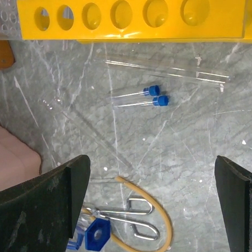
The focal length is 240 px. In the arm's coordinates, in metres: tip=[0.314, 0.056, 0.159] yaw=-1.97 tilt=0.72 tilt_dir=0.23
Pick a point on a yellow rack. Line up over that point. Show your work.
Yellow rack: pixel (135, 33)
Spot straight below the gripper: (216, 111)
Gap right in the picture ≈ -0.048 m
Gap up in the picture ≈ 0.080 m
Picture right, in the arm's axes = (cos(yaw), sin(yaw)) = (cos(-1.97), sin(-1.97)) = (-0.389, -0.921)
Picture up, in the arm's axes = (-sin(yaw), cos(yaw)) = (0.921, -0.389)
Move = gap right × picture right + gap up × picture up = -0.048 × (-0.389, -0.921) + 0.080 × (0.921, -0.389) = (0.092, 0.013) m
New position = tip + move = (0.314, 0.056) + (0.092, 0.013) = (0.406, 0.069) m
Distance to move = √(0.092² + 0.013²) = 0.093 m
Lined up before the move (within 0.02 m)? 0.093 ≥ 0.02, so no
